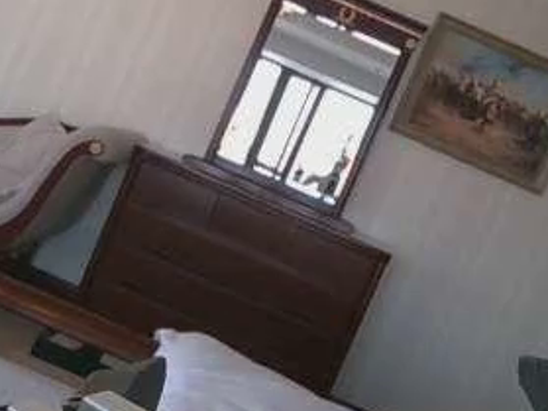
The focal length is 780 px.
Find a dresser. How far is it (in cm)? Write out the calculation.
Position in the image: (205, 254)
Edge pixels: (106, 222), (357, 324)
Size in pixels = sqrt((357 - 106)^2 + (324 - 222)^2) = 271 px
True size: about 114.1 cm
Depth = focal length * true size / size in pixels = 780 * 114.1 / 271 = 328.4 cm
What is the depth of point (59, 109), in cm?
369.6
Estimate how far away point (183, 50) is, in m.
3.685
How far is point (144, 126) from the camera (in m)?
3.701
